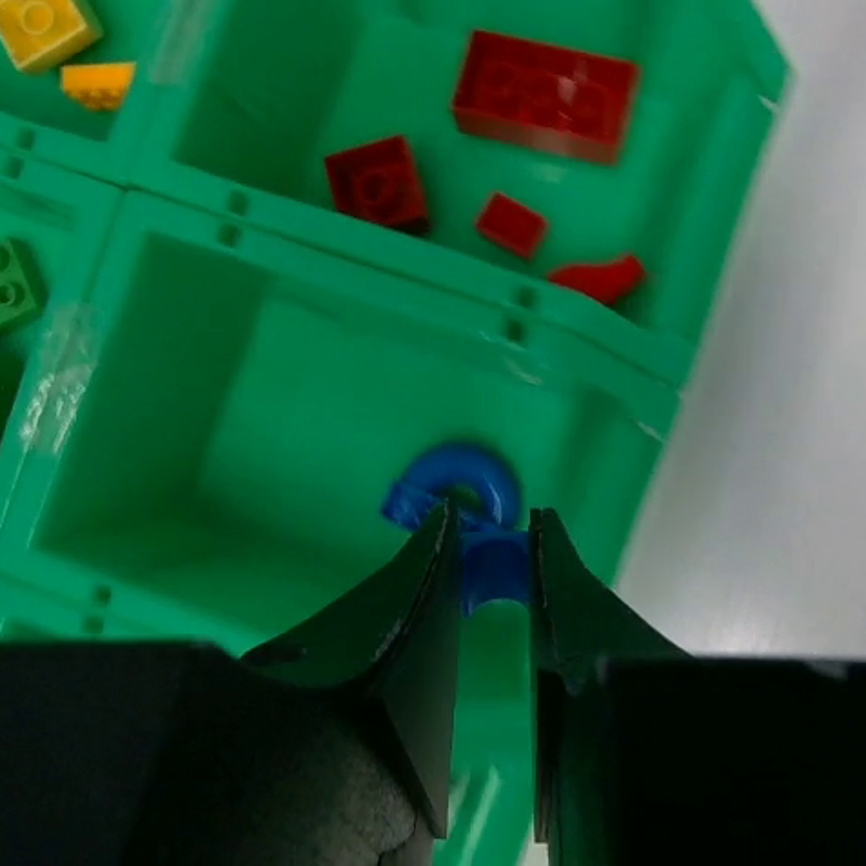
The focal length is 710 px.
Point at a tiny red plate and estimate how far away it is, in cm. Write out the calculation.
Location: (511, 224)
Opposite edges: (484, 210), (540, 242)
Apparent size = √((540 - 484)² + (242 - 210)²) = 64 px
True size ≈ 2.5 cm
Depth = focal length × true size / apparent size = 710 × 2.5 / 64 = 27.7 cm
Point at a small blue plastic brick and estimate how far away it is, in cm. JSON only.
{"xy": [485, 572], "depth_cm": 14.1}
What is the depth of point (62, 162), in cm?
21.0
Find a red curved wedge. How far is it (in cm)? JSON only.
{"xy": [598, 280], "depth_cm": 26.0}
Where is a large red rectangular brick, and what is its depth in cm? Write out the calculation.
Location: (547, 95)
Opposite edges: (460, 79), (627, 115)
Apparent size = √((627 - 460)² + (115 - 79)²) = 171 px
True size ≈ 6.3 cm
Depth = focal length × true size / apparent size = 710 × 6.3 / 171 = 26.2 cm
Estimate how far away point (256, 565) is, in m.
0.256
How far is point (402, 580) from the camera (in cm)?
10.0
